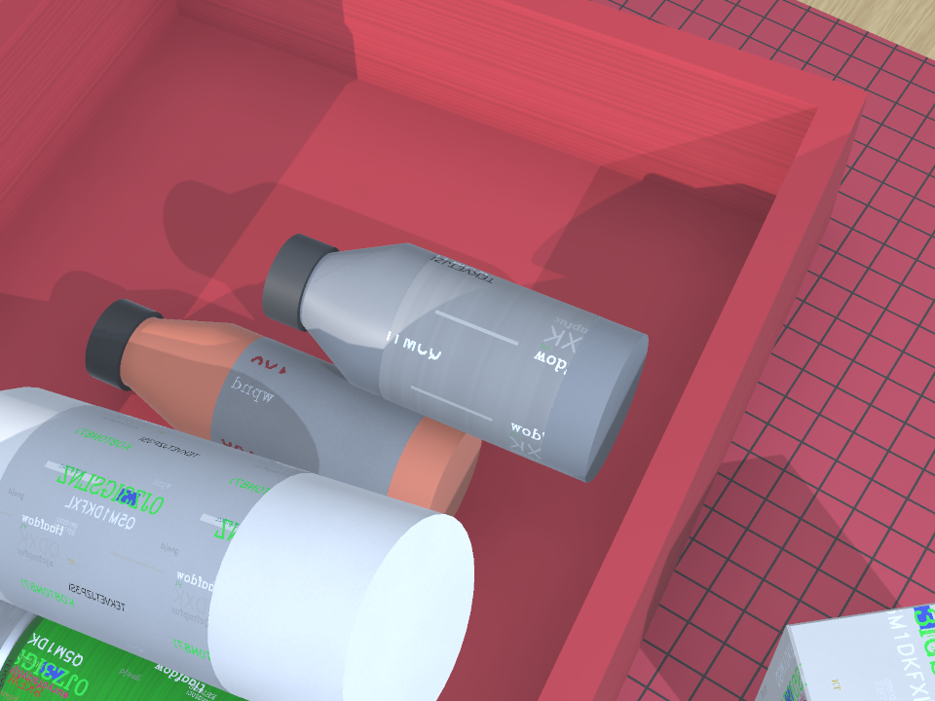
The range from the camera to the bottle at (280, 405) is 19.6in.
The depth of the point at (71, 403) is 16.7in.
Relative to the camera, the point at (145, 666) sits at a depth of 16.8in.
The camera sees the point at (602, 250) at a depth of 22.9in.
